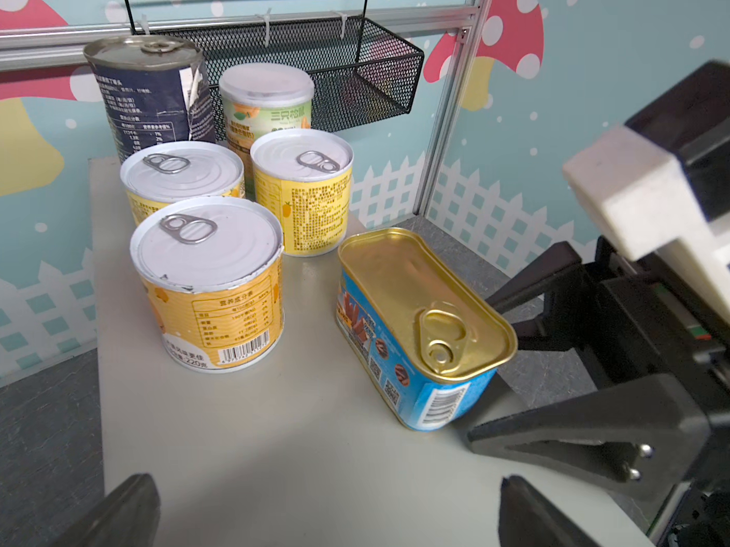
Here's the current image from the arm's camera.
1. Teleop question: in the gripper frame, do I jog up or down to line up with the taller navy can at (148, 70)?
Shift up.
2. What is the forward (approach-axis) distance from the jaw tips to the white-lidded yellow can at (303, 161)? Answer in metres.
0.200 metres.
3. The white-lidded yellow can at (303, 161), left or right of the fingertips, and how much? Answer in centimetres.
1.2 centimetres to the left or so.
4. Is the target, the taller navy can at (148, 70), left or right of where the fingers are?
My answer: left.
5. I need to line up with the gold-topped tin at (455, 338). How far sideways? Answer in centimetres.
6.2 centimetres to the right, approximately.
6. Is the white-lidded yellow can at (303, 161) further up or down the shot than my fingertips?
The white-lidded yellow can at (303, 161) is further up in the shot.
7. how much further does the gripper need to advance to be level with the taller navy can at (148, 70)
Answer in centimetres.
Around 19.3 centimetres to go.
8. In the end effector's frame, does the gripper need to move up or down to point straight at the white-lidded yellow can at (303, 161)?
The gripper should go up.
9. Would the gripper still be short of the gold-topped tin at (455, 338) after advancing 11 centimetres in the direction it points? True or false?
false
